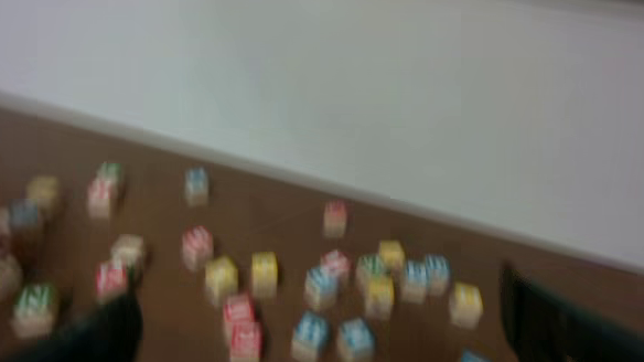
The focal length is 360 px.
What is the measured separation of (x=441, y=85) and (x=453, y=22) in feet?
0.290

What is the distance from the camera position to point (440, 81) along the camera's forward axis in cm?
54.7

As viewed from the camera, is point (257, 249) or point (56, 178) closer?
point (257, 249)

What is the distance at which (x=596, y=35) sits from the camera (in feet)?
1.568

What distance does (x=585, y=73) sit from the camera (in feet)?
1.639

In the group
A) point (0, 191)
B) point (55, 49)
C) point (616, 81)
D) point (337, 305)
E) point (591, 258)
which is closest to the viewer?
point (337, 305)

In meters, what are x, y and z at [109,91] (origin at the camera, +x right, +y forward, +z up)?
(-0.424, 0.705, 0.180)

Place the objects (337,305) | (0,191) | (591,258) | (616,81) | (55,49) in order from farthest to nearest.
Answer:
(55,49) → (591,258) → (0,191) → (616,81) → (337,305)

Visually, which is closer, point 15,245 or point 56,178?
point 15,245

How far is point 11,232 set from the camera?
1.488ft

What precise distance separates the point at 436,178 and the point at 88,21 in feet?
2.254

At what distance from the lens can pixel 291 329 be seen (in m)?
0.419

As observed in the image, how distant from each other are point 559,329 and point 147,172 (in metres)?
0.680

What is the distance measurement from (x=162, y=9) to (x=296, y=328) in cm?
55.1

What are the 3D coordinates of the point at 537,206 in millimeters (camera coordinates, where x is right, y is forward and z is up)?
(364, 605, -44)

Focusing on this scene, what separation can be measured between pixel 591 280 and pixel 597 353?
2.112ft

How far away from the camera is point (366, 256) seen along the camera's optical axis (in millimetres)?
542

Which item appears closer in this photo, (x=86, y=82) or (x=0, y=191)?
(x=0, y=191)

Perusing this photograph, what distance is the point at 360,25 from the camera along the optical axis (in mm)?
537

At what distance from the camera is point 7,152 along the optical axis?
637 mm

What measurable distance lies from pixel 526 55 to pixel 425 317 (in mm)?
388

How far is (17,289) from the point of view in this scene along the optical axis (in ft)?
1.340

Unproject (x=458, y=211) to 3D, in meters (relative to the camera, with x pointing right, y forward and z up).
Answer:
(0.243, 0.642, -0.054)
